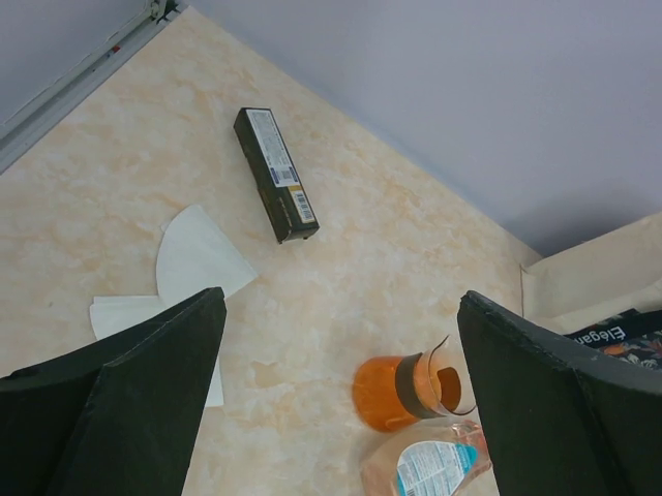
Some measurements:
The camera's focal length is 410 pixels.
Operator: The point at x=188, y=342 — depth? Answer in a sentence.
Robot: The z-distance from the camera to the point at x=188, y=342 is 11.6 cm.
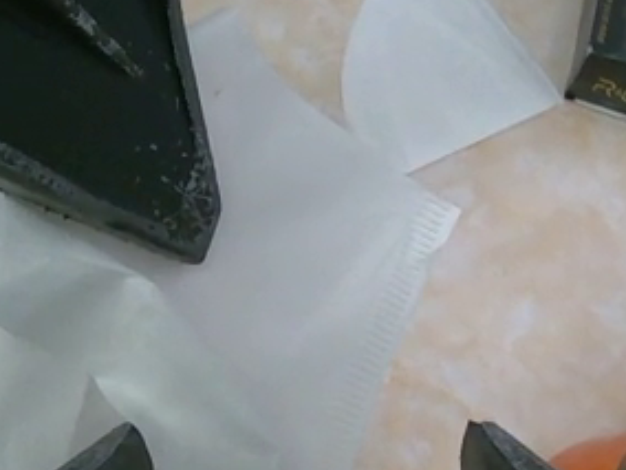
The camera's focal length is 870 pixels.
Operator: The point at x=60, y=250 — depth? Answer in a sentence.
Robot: The z-distance from the camera to the point at x=60, y=250 is 14.0 cm.
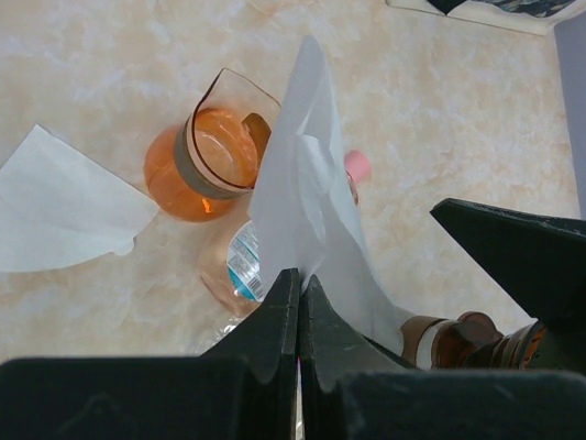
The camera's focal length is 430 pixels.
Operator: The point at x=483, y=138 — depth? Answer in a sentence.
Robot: The z-distance from the camera to the point at x=483, y=138 is 59.3 cm.
